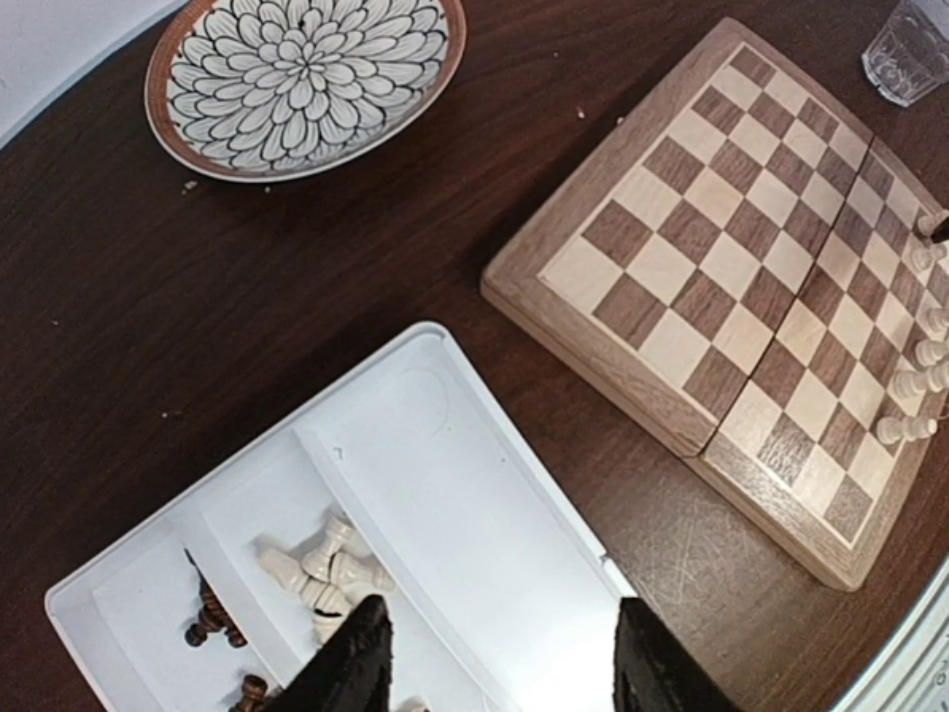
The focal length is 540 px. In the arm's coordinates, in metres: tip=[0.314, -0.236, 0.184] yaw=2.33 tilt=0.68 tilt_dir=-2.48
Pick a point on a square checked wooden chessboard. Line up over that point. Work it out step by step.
Square checked wooden chessboard: pixel (716, 274)
Going straight down, the gripper lands at: (478, 534)
Gap right in the picture ≈ 0.127 m
Gap up in the picture ≈ 0.134 m
Picture right, in the arm's axes = (cos(yaw), sin(yaw)) = (cos(2.33), sin(2.33)) = (-0.688, 0.725)
Picture up, in the arm's axes = (-sin(yaw), cos(yaw)) = (-0.725, -0.688)
Move = gap right * picture right + gap up * picture up = 0.127 * (-0.688, 0.725) + 0.134 * (-0.725, -0.688) = (-0.185, 0.000) m
Target = tip + move = (0.314, -0.236) + (-0.185, 0.000) = (0.129, -0.236) m
Length of the move = sqrt((-0.185)^2 + 0.000^2) = 0.185 m
Lined up already (within 0.02 m)? 0.185 >= 0.02, so no
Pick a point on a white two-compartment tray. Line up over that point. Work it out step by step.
White two-compartment tray: pixel (504, 604)
Going straight down, the gripper lands at: (478, 534)
Gap right in the picture ≈ 0.013 m
Gap up in the picture ≈ -0.037 m
Picture right, in the arm's axes = (cos(yaw), sin(yaw)) = (cos(2.33), sin(2.33)) = (-0.688, 0.725)
Picture up, in the arm's axes = (-sin(yaw), cos(yaw)) = (-0.725, -0.688)
Move = gap right * picture right + gap up * picture up = 0.013 * (-0.688, 0.725) + (-0.037) * (-0.725, -0.688) = (0.018, 0.035) m
Target = tip + move = (0.314, -0.236) + (0.018, 0.035) = (0.332, -0.201) m
Length of the move = sqrt(0.018^2 + 0.035^2) = 0.039 m
Lined up already (within 0.02 m)? 0.039 >= 0.02, so no
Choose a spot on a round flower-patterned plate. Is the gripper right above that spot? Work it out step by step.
Round flower-patterned plate: pixel (313, 51)
Going straight down, the gripper lands at: (478, 534)
Gap right in the picture ≈ -0.114 m
Gap up in the picture ≈ 0.291 m
Picture right, in the arm's axes = (cos(yaw), sin(yaw)) = (cos(2.33), sin(2.33)) = (-0.688, 0.725)
Picture up, in the arm's axes = (-sin(yaw), cos(yaw)) = (-0.725, -0.688)
Move = gap right * picture right + gap up * picture up = -0.114 * (-0.688, 0.725) + 0.291 * (-0.725, -0.688) = (-0.133, -0.283) m
Target = tip + move = (0.314, -0.236) + (-0.133, -0.283) = (0.181, -0.519) m
Length of the move = sqrt((-0.133)^2 + (-0.283)^2) = 0.313 m
Lined up (within 0.02 m)? 0.313 >= 0.02, so no
